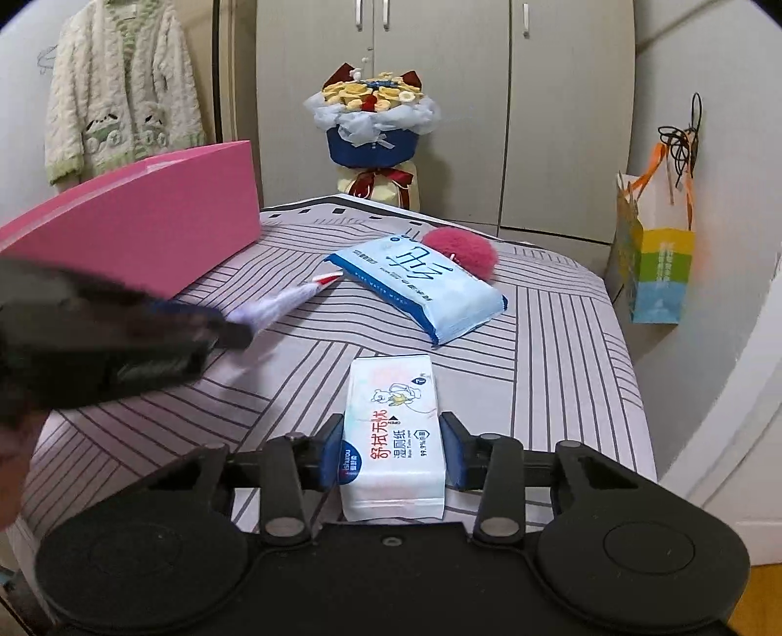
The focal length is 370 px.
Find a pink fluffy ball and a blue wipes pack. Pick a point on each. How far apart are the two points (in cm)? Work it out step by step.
Pink fluffy ball: pixel (459, 247), depth ≈ 29.0 cm
Blue wipes pack: pixel (420, 283), depth ≈ 25.1 cm
Gap in the image plane ≈ 5.2 cm
Depth gap = 29.0 − 25.1 = 3.9 cm
Straight-line distance = √(gap in the image plane² + depth gap²) = √(5.2² + 3.9²) = 6.5 cm
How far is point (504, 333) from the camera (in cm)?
25.0
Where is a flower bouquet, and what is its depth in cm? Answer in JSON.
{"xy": [373, 127], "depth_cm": 62.1}
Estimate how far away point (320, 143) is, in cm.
90.8
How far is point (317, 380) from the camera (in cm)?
20.4
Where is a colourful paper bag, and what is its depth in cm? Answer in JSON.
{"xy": [655, 264], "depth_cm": 48.1}
